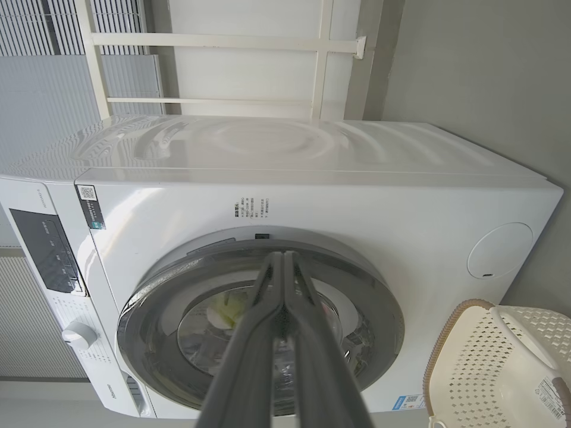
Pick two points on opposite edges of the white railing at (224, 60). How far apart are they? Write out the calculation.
True size ≈ 76.4 cm
Opposite edges: (87, 60), (326, 60)
Apparent size = 326 − 87 = 239 px
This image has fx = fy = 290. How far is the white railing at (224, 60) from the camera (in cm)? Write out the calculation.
Distance from the camera = focal length × true size / apparent size = 290 × 76.4 / 239 = 92.7 cm
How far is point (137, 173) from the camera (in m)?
0.38
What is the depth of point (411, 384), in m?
0.63
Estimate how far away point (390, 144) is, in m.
0.53
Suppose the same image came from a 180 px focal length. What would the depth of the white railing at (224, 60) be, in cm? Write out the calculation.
Distance from the camera = focal length × true size / apparent size = 180 × 76.4 / 239 = 57.5 cm
